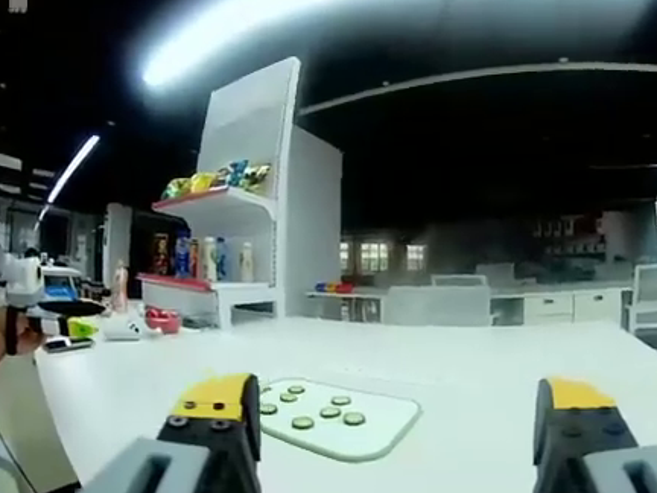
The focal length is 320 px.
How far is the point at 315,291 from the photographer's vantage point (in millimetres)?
3130

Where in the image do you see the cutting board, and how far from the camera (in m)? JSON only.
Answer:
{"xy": [339, 417], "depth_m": 0.434}

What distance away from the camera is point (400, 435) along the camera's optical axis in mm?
368

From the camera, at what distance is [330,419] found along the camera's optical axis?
43.1 centimetres

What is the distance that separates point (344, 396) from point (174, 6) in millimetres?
2818

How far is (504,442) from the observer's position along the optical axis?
0.306m

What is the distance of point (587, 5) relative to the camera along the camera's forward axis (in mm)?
1308

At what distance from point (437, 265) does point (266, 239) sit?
2.999 meters

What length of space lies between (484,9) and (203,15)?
87.92 inches

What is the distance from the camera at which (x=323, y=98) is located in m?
3.325

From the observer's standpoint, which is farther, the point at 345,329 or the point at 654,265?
the point at 654,265

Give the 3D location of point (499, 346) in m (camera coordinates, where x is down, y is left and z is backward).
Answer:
(0.286, -0.457, -0.765)

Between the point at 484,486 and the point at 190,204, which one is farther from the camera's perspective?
the point at 190,204

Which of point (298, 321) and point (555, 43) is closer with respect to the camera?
point (298, 321)

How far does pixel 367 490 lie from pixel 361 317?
3.053 m

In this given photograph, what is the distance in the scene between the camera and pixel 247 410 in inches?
3.72

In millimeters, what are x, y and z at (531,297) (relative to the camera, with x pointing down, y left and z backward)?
(413, -1504, -2049)

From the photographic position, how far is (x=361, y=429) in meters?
0.392
